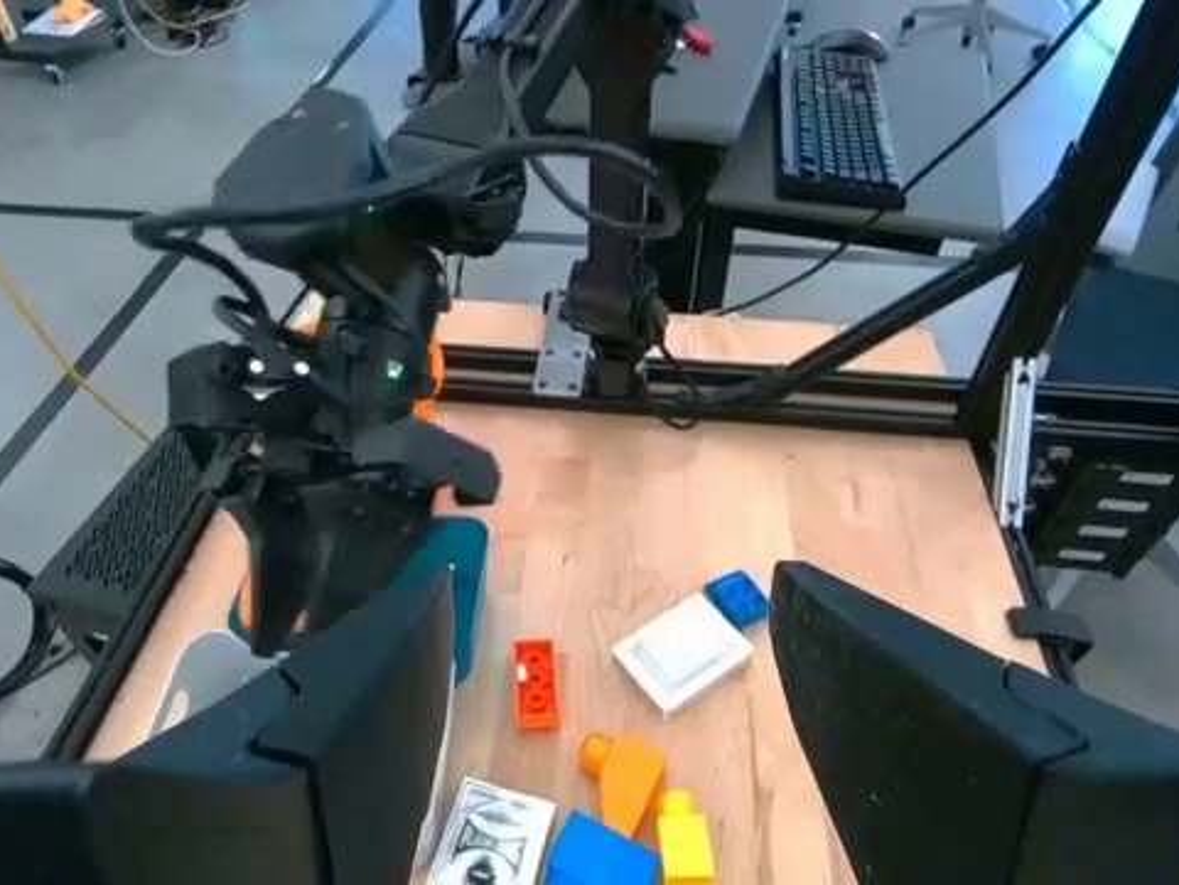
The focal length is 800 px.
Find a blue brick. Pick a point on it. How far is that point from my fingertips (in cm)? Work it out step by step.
Where the fingertips would meet: pixel (605, 590), depth ≈ 11.0 cm
Blue brick: pixel (593, 849), depth ≈ 50.1 cm
Ahead = object depth - fingertip depth = 50.1 - 11.0 = 39.1 cm
Right of the fingertips ≈ 2.9 cm
Down from the fingertips ≈ 23.3 cm
Total distance = sqrt(ahead^2 + right^2 + down^2) = sqrt(39.1^2 + 2.9^2 + 23.3^2) = 45.6 cm
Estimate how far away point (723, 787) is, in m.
0.56
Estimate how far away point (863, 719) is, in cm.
8.1
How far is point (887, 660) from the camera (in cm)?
7.6
